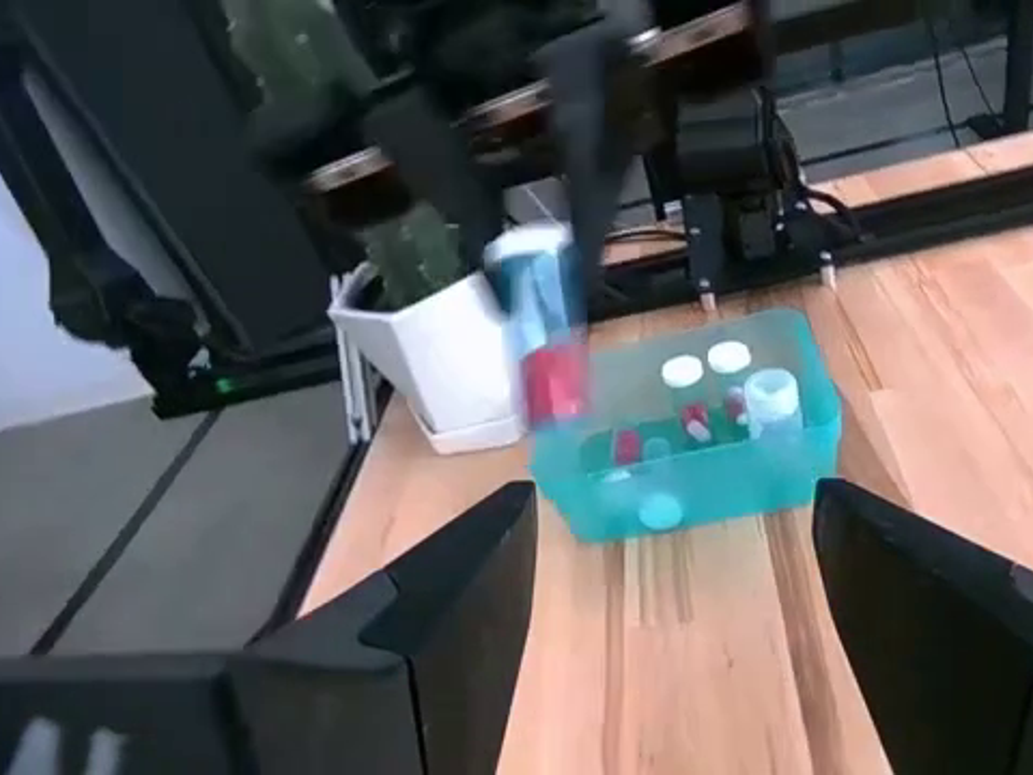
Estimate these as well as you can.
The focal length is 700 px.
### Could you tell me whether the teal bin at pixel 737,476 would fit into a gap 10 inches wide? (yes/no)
yes

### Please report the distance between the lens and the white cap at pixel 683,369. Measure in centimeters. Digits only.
46.2

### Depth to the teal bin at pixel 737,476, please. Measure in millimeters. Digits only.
404

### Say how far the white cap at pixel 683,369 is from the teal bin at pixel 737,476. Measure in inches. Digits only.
3.5

